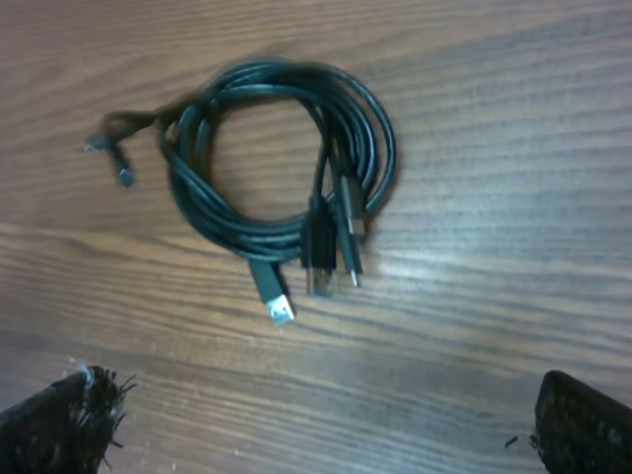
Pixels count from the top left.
From where the picture was taken, the point at [75, 102] is about 31 cm away.
From the viewpoint of this photo, the point at [628, 348] is 18 cm away.
From the viewpoint, the point at [138, 321] is farther than the point at [344, 138] by approximately 4 cm.
The distance separating the point at [628, 348] and the point at [75, 102] is roughly 36 cm.
The point at [356, 69] is at a depth of 24 cm.
The point at [415, 59] is at a depth of 23 cm.
The distance between the lens and the point at [379, 200] is 22 cm.
A straight line from the point at [356, 69] to the point at [415, 59] would be 3 cm long.
